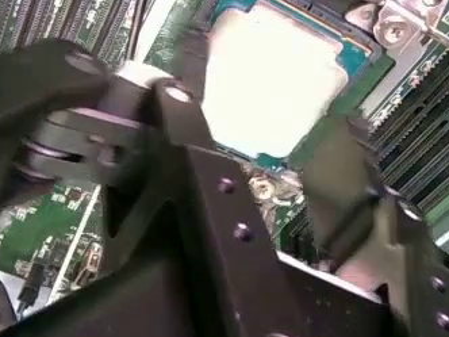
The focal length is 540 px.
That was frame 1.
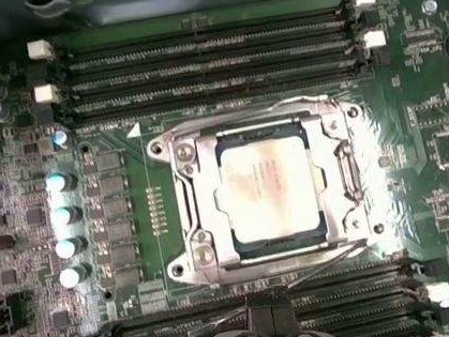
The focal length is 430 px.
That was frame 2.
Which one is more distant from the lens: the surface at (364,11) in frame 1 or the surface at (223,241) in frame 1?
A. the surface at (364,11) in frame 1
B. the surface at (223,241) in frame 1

A

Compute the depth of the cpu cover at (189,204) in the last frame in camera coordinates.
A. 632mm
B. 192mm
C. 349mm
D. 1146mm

B

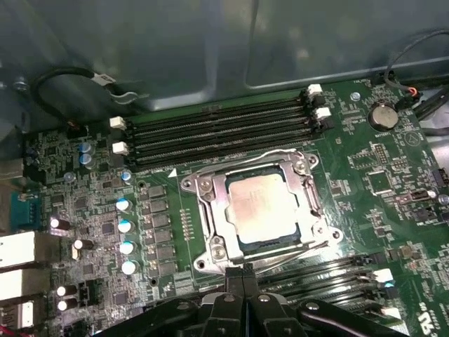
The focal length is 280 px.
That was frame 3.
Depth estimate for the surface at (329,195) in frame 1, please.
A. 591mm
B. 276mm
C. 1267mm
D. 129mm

D

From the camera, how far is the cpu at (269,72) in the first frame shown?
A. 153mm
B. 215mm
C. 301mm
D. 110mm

A

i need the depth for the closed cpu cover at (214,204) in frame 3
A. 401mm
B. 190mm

B

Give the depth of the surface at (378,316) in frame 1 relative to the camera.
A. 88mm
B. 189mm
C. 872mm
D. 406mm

A

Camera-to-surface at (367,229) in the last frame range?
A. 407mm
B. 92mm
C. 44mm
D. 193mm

D

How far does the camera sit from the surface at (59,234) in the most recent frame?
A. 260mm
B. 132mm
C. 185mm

C

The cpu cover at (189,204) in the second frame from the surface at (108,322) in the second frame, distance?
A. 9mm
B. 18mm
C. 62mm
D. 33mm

C

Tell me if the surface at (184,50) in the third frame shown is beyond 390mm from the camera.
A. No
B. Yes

A

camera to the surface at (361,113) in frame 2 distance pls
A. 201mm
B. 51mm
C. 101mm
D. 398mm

A

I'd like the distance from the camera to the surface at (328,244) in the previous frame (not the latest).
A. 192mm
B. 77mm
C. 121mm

A

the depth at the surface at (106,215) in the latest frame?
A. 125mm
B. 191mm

B

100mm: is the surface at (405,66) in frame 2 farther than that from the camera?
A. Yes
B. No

A

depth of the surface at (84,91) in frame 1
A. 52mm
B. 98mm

B

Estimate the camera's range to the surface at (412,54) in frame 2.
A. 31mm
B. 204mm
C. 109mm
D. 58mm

B

